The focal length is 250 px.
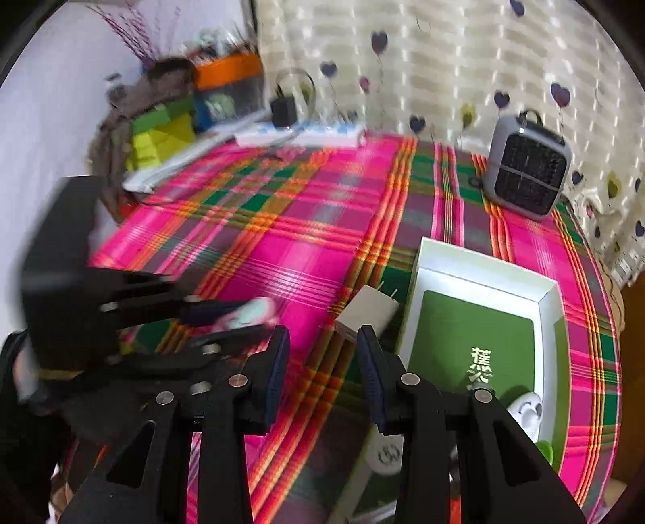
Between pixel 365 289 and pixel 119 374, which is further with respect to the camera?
pixel 365 289

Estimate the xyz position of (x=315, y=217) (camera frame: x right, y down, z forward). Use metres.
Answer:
(-0.006, -0.059, 0.272)

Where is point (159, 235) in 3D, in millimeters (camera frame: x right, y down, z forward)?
(-222, -48, 287)

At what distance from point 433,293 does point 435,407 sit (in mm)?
148

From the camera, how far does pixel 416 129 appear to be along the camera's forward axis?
1.625ft

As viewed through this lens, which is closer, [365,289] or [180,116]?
[365,289]

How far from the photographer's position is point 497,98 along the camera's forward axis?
0.341m

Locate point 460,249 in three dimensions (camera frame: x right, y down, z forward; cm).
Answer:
(11.3, -1.7, 17.8)

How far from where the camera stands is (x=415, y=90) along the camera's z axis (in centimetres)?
42.8

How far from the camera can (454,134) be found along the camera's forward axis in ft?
1.599

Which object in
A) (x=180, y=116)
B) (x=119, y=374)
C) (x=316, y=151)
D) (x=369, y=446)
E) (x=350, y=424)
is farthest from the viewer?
(x=180, y=116)

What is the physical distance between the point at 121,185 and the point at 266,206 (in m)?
0.498

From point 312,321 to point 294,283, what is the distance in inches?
1.62

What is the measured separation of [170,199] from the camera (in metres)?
0.346

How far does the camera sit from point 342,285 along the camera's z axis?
213 millimetres

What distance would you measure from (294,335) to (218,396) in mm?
119

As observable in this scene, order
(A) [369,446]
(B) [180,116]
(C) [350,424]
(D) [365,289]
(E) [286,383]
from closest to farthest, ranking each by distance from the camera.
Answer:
(A) [369,446], (C) [350,424], (E) [286,383], (D) [365,289], (B) [180,116]

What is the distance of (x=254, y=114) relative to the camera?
25.62 inches

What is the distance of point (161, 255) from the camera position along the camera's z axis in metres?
0.260

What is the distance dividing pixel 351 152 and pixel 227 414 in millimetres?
403

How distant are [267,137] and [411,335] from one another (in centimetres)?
42.6

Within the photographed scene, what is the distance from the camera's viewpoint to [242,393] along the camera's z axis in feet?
0.234
